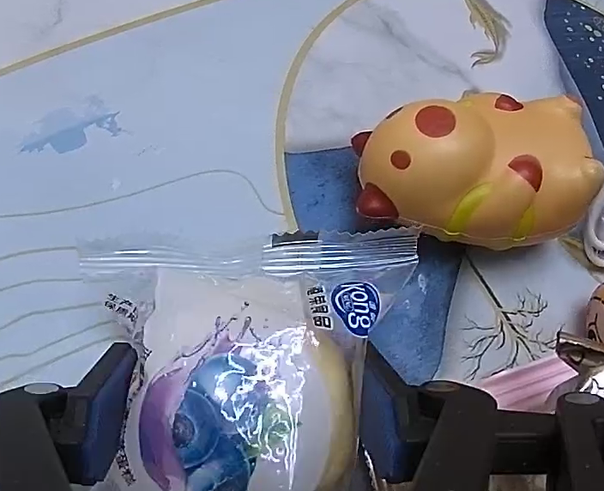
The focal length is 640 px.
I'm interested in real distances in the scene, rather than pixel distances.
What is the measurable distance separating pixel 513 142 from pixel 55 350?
147 mm

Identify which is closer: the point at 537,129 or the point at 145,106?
the point at 537,129

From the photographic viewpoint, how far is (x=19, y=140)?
20.1 cm

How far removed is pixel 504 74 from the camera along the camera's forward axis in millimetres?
266

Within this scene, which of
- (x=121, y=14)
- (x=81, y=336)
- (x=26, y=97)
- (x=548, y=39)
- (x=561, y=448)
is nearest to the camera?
(x=561, y=448)

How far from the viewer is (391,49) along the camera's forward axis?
259 mm

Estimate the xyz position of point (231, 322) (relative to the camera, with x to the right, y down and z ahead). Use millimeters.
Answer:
(-16, 17, 141)

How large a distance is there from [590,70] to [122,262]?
0.777 feet

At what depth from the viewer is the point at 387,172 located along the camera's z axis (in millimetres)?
186

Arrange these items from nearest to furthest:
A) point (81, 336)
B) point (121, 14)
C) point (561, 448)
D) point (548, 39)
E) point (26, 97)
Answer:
point (561, 448)
point (81, 336)
point (26, 97)
point (121, 14)
point (548, 39)

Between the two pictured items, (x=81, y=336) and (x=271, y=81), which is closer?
(x=81, y=336)

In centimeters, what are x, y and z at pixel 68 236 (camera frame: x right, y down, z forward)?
(-7.2, -0.2, 18.8)

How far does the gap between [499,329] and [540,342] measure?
0.016 meters

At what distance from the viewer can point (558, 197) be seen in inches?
7.19

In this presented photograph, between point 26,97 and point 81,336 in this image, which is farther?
point 26,97

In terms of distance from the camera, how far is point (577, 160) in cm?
18.4

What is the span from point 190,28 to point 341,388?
16.5cm

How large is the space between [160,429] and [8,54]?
165 millimetres

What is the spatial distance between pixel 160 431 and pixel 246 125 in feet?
0.410

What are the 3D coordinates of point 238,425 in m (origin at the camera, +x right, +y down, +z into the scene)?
(-0.013, 0.037, 0.128)

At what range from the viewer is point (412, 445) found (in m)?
0.098

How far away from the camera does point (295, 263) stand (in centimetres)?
16.3

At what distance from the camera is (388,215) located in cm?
19.5
